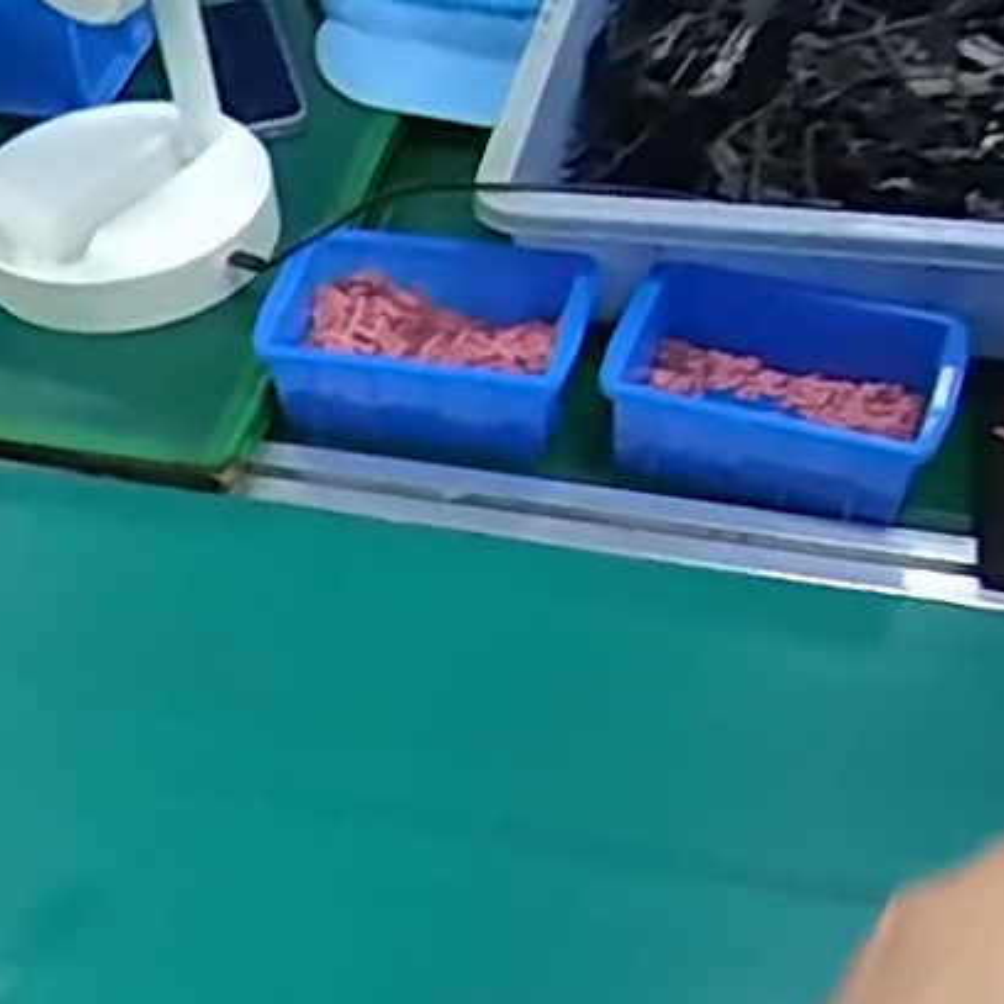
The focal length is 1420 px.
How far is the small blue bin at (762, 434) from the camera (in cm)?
65.4
